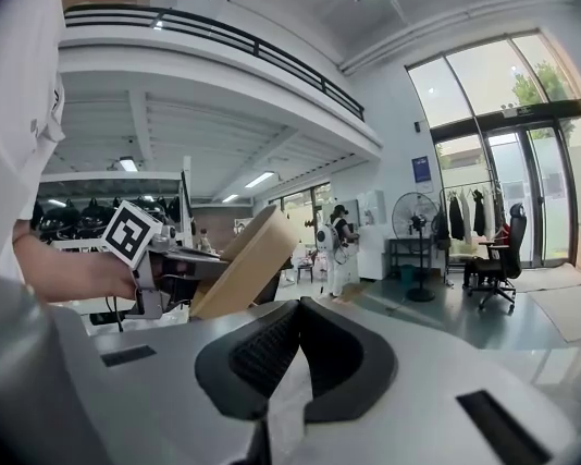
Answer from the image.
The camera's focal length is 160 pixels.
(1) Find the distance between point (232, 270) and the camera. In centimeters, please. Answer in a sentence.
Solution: In camera coordinates, point (232, 270) has a depth of 16.0 cm.
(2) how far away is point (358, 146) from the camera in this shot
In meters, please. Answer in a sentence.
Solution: The distance between the lens and point (358, 146) is 2.394 m.
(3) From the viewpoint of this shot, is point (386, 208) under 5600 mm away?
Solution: yes
